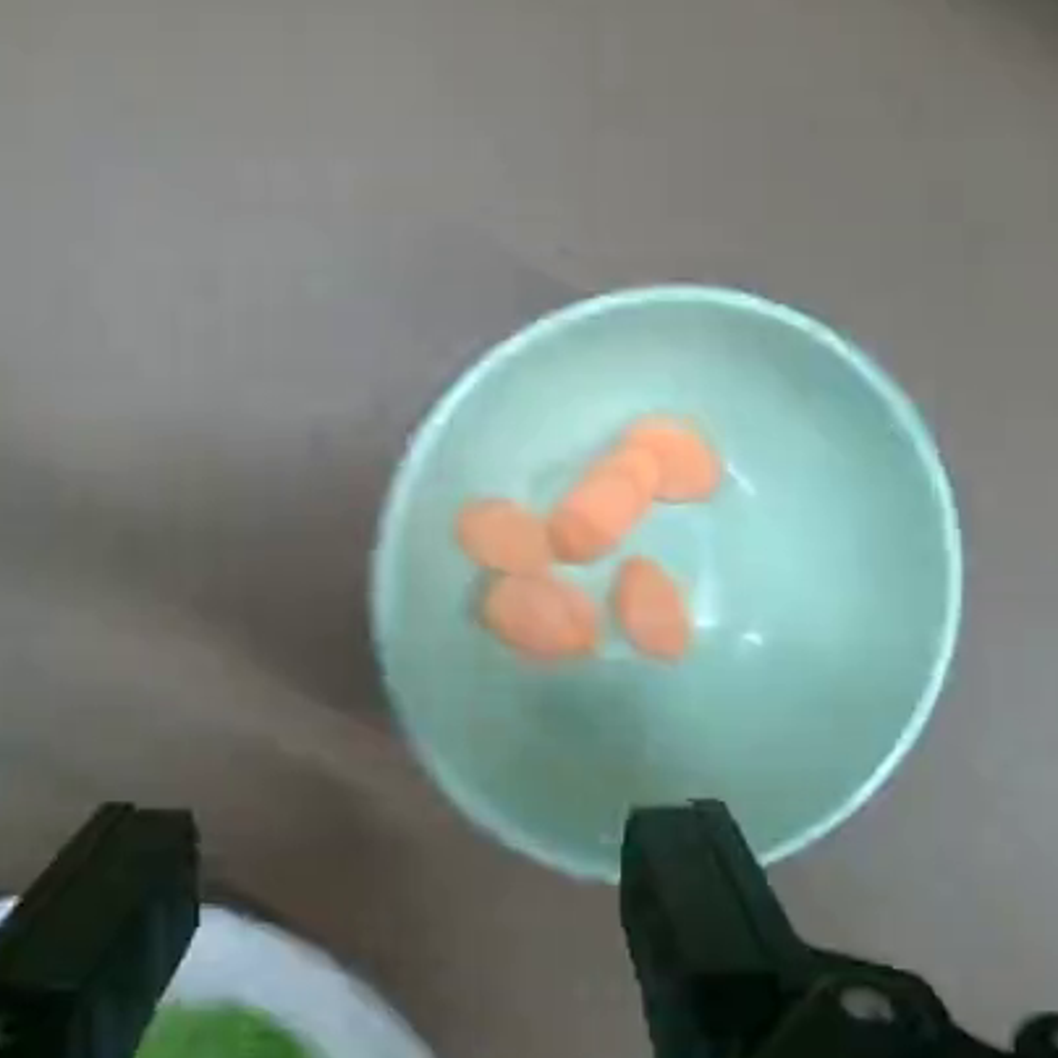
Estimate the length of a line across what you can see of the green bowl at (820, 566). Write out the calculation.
True size ≈ 12.5 cm
Edge pixels: (373, 612), (958, 545)
Size in the image = √((958 − 373)² + (612 − 545)²) = 589 px
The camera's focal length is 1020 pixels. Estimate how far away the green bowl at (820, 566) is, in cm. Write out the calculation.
Depth = focal length × true size / size in the image = 1020 × 12.5 / 589 = 21.6 cm
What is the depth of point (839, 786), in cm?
21.7
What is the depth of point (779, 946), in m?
0.10
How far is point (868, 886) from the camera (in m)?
0.27
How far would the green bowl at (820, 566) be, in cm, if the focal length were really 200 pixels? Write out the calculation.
Depth = focal length × true size / size in the image = 200 × 12.5 / 589 = 4.2 cm
